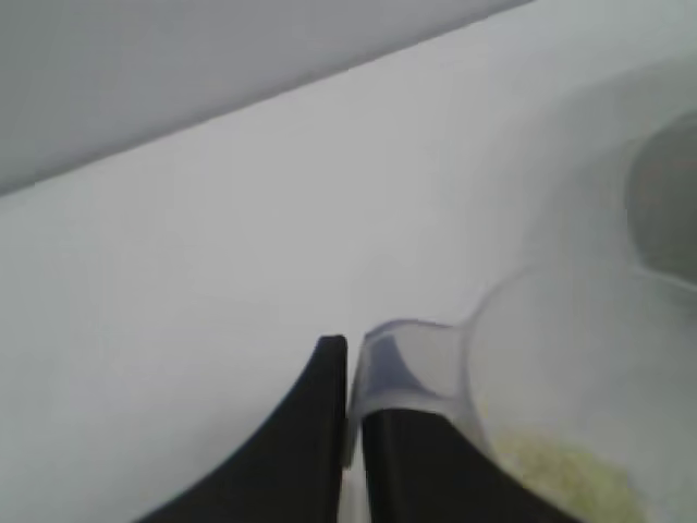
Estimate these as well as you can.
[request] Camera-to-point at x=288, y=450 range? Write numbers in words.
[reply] eight centimetres
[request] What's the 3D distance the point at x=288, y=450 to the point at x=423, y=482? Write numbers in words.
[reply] two centimetres
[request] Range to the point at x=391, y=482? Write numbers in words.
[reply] seven centimetres
